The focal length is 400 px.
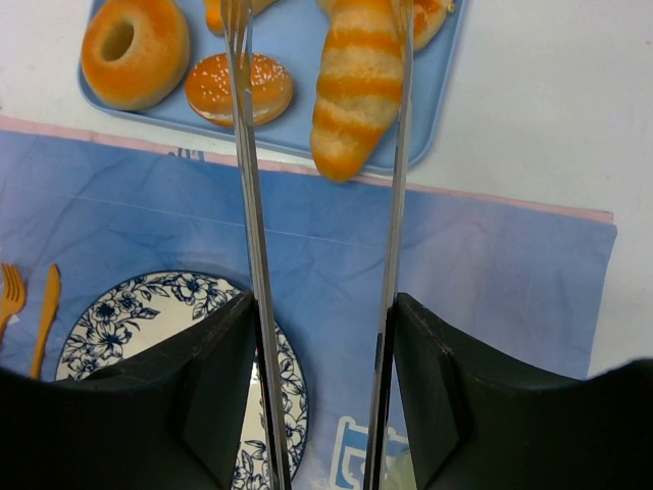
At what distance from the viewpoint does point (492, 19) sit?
309 mm

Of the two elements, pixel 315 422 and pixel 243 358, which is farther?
pixel 315 422

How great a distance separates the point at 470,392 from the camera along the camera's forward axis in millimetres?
65

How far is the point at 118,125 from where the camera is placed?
351 mm

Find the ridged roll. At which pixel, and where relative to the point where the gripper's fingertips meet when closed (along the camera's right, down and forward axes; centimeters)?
[357, 92], offset (2.3, -12.0, 11.5)

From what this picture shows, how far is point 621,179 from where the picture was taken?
29.4 cm

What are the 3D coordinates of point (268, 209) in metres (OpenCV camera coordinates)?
(-0.044, -0.027, 0.328)

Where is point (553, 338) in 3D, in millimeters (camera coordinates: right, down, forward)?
(173, 71, 299)

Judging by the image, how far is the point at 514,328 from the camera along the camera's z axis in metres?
0.30

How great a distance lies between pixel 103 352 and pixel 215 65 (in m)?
0.25

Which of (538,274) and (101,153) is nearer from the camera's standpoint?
(538,274)

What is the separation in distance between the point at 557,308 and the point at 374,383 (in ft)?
0.49

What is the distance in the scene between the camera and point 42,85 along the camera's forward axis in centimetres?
36.1

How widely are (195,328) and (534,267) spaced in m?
0.28

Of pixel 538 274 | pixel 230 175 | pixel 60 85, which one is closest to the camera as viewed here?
pixel 538 274

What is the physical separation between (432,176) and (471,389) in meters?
0.27

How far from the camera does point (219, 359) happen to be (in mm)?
98

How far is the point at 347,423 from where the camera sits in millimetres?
318
